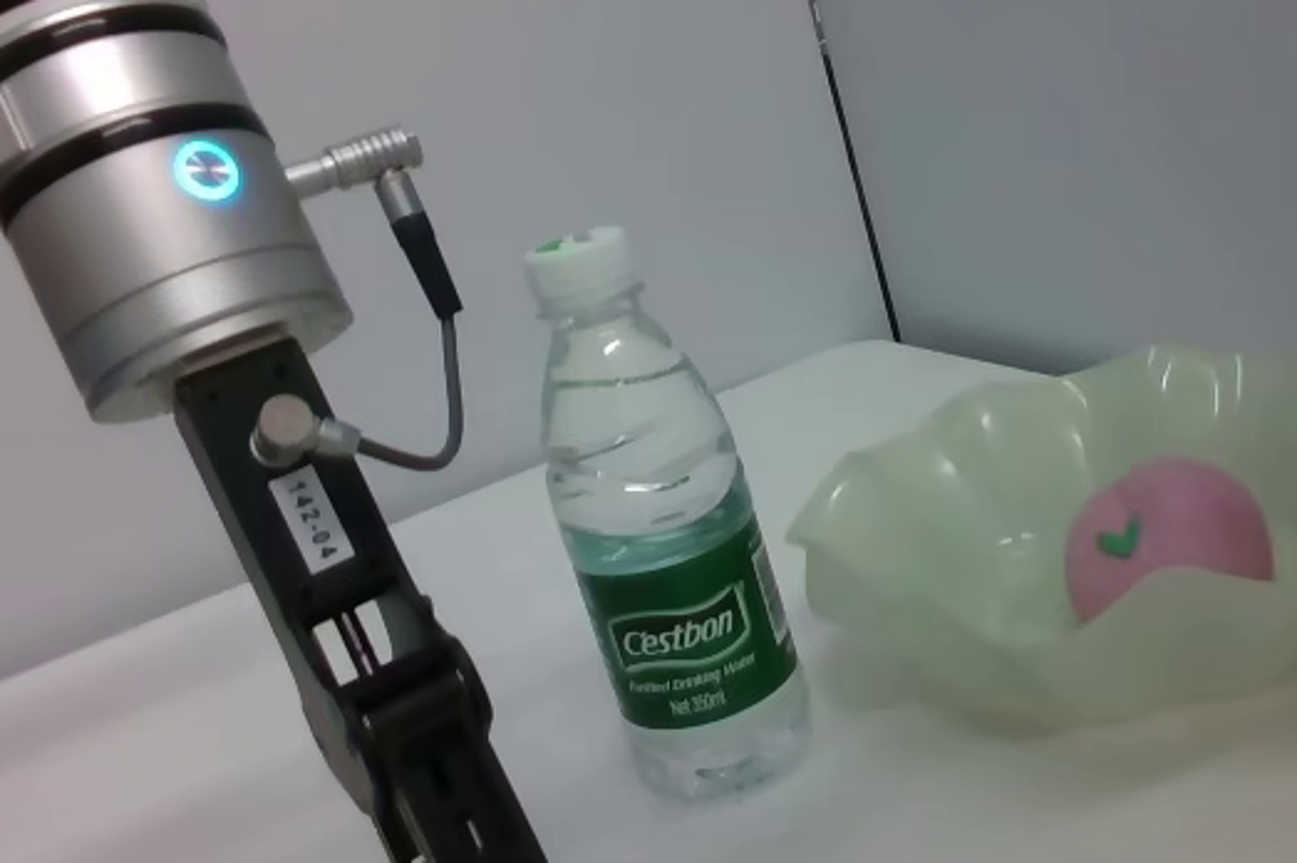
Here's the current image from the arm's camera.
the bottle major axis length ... 7.0 in
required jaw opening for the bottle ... 2.3 in
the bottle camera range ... 17.5 in
